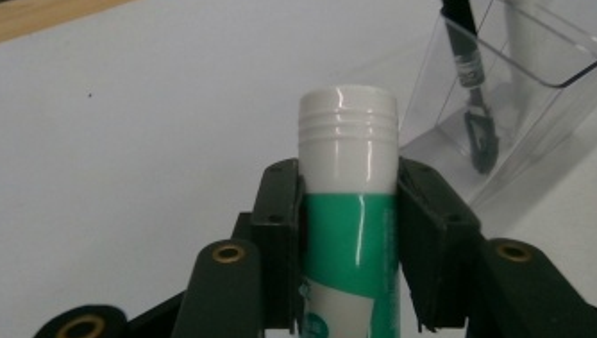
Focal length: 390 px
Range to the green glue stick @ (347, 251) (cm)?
Around 7.5 centimeters

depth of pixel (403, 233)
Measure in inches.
Around 3.3 inches

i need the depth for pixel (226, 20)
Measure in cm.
Around 32.8 centimeters

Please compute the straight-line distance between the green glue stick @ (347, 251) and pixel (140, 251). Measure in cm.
Around 16.3 centimeters

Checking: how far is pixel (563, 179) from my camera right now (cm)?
Around 24.2 centimeters

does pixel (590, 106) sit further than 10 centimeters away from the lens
Yep

